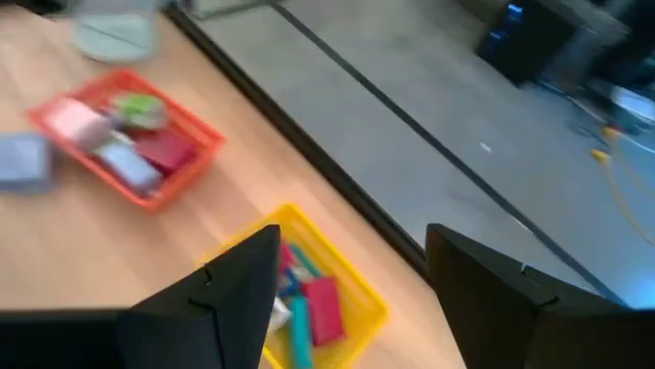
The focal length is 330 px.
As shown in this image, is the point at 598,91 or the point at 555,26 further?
the point at 598,91

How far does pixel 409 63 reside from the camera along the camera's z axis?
2211 mm

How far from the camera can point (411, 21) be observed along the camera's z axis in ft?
8.270

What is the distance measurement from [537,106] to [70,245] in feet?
9.112

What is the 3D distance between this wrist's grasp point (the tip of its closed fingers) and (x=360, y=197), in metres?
0.323

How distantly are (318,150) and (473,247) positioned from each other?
0.373 m

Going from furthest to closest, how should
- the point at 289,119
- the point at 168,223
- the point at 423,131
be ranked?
1. the point at 423,131
2. the point at 289,119
3. the point at 168,223

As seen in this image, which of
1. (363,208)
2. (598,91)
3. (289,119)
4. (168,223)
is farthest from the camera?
(598,91)

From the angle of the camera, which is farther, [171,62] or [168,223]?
[171,62]

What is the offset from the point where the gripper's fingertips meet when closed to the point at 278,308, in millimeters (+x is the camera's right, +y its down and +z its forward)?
(-54, 97, 198)

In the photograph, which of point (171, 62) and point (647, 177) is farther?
point (647, 177)

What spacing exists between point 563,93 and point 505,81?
56.2 cm

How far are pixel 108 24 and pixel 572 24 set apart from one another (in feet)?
8.479

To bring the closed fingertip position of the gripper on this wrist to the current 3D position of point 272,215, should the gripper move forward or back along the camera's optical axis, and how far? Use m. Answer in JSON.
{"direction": "forward", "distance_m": 0.229}

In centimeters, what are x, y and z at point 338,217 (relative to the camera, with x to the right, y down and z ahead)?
(1.6, 4.4, 42.3)

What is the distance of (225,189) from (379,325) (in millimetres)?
230

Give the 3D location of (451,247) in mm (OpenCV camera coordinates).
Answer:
(33, 17, 88)

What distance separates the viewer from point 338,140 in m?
1.655

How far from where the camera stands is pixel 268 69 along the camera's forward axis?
5.851ft

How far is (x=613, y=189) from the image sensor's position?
6.873ft

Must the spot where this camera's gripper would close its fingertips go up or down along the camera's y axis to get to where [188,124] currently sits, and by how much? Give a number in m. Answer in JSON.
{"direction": "up", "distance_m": 0.086}

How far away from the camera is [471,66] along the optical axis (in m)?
2.403

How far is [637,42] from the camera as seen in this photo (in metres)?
2.449

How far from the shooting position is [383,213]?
1.381 feet

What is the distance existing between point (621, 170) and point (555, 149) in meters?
0.535

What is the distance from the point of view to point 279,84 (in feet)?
5.732

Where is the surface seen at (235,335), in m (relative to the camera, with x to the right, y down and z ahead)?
(-0.019, 0.031, 0.068)
